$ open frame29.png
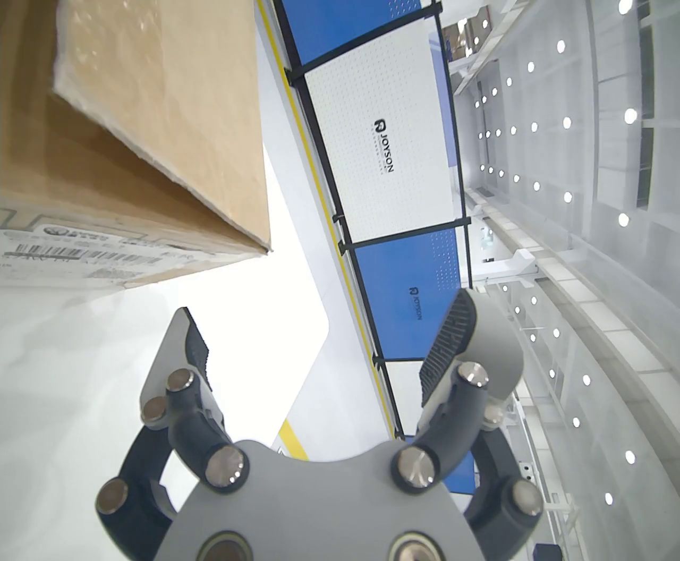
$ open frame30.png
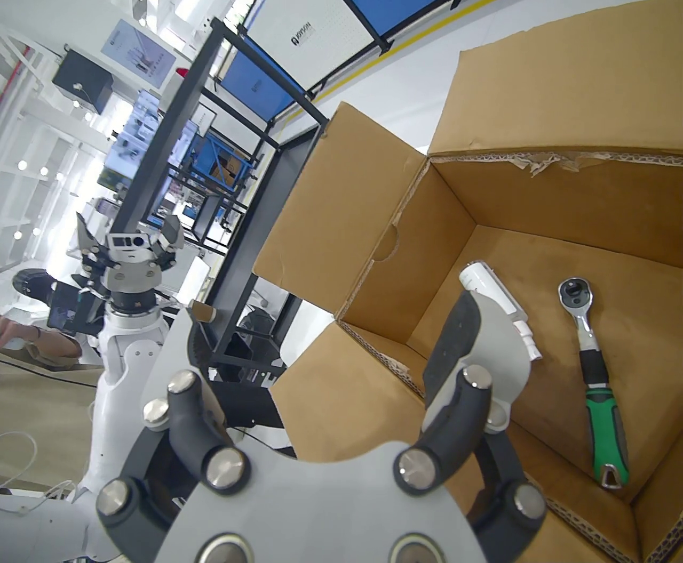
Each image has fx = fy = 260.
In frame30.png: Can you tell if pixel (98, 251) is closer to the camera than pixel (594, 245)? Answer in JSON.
{"answer": false}
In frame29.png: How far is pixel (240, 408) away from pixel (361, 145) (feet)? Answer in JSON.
{"answer_ft": 7.6}
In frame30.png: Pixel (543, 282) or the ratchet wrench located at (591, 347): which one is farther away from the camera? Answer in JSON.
{"answer": "pixel (543, 282)"}
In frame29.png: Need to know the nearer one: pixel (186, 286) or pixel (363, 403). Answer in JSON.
{"answer": "pixel (186, 286)"}
